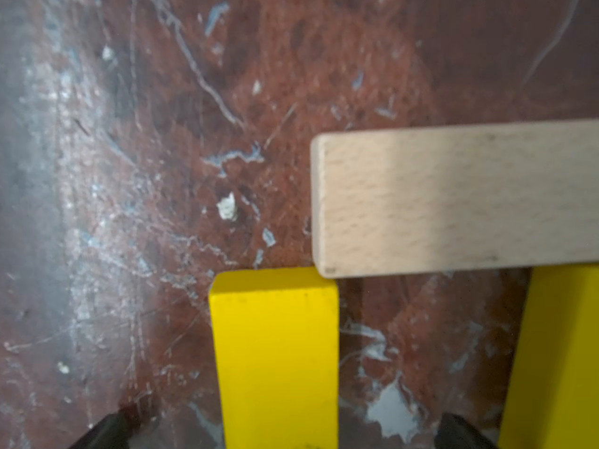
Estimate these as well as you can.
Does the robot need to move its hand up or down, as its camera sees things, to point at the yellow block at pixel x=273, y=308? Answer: up
